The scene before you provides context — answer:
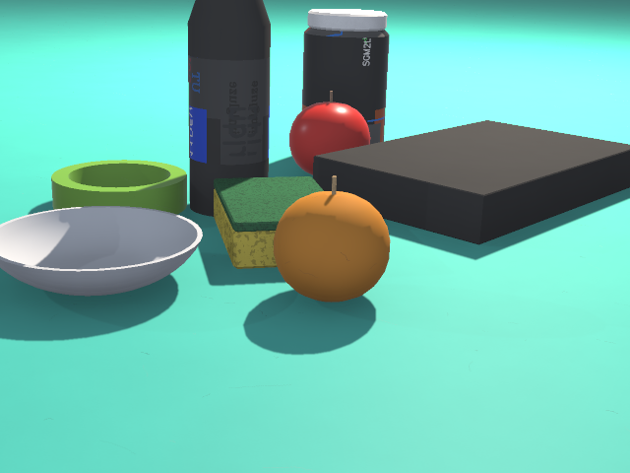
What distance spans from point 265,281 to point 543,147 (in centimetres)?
33.7

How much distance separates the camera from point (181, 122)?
1.022 m

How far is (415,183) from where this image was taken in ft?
2.148

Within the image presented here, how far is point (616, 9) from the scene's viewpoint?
348.9 centimetres

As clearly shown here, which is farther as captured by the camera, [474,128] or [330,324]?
[474,128]

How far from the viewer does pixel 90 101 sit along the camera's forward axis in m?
1.141

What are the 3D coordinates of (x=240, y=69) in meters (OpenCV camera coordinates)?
(-0.052, -0.118, 0.642)

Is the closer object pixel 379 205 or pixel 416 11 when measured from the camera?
pixel 379 205

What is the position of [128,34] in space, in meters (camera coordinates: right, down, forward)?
(-0.401, -0.432, 1.954)

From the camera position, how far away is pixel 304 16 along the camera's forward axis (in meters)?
2.638

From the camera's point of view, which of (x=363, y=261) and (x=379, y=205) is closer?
(x=363, y=261)

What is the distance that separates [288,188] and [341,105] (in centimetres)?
16.4

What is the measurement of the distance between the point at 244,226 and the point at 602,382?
0.762 feet

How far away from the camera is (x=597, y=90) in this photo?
1.373 m

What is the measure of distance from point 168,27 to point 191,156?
1.574 m

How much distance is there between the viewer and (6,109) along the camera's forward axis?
1.064 metres

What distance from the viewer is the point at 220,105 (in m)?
0.648

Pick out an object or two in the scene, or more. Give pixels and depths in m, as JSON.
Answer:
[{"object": "bowl", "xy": [95, 248], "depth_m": 0.578}]
